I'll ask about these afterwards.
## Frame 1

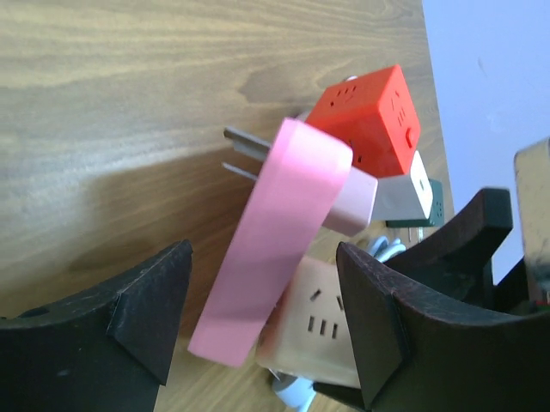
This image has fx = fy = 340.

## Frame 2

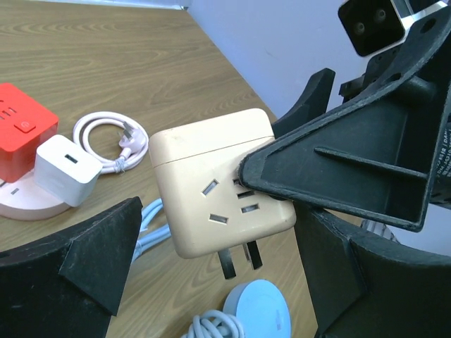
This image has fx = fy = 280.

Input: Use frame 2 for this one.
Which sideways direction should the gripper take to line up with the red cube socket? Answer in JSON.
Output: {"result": "left"}
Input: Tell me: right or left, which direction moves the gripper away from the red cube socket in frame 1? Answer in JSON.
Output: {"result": "left"}
